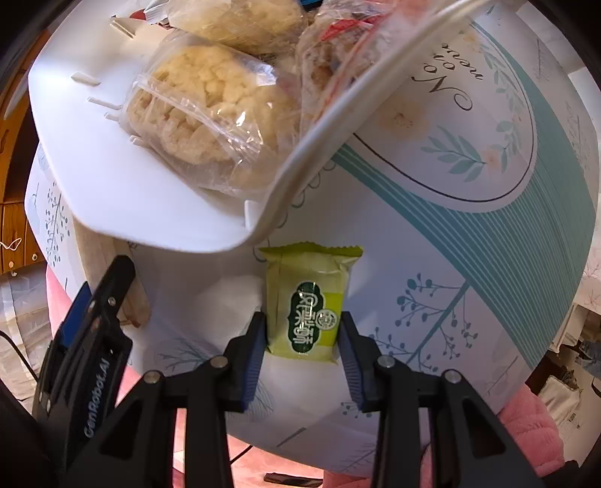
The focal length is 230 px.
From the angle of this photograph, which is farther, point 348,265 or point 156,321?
point 156,321

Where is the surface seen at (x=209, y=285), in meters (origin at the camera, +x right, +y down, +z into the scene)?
(-0.051, 0.015, 0.120)

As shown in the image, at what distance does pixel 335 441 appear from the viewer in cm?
14.3

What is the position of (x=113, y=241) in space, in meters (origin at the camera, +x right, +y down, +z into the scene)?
(-0.126, -0.012, 0.116)

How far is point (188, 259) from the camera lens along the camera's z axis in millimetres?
118

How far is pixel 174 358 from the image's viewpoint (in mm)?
132

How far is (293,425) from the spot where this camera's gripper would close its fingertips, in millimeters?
89

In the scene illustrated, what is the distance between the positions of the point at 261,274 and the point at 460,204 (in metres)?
0.117

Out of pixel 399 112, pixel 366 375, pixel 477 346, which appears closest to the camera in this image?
pixel 366 375

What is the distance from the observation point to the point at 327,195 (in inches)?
4.27

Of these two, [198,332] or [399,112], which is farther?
[198,332]

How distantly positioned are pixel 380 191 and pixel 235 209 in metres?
0.074

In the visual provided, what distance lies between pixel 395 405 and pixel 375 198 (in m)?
0.091

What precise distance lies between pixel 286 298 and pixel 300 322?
0.013 metres

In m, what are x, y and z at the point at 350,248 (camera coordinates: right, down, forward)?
(0.023, -0.005, 0.106)

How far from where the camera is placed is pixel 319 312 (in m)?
0.106

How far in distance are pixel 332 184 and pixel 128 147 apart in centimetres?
13.2

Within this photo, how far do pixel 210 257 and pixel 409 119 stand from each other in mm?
131

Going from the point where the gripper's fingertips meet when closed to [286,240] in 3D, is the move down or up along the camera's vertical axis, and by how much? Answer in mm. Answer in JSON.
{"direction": "up", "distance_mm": 45}

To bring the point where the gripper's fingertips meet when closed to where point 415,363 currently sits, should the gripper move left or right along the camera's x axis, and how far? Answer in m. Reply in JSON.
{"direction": "right", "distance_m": 0.072}

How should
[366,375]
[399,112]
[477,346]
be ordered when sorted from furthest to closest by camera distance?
[477,346], [399,112], [366,375]

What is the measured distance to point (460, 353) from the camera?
0.123m

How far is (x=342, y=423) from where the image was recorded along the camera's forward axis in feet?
0.451

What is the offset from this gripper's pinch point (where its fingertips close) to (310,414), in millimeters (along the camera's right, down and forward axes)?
(5, 74, 7)

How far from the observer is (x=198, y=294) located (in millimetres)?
122

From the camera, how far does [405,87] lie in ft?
0.308
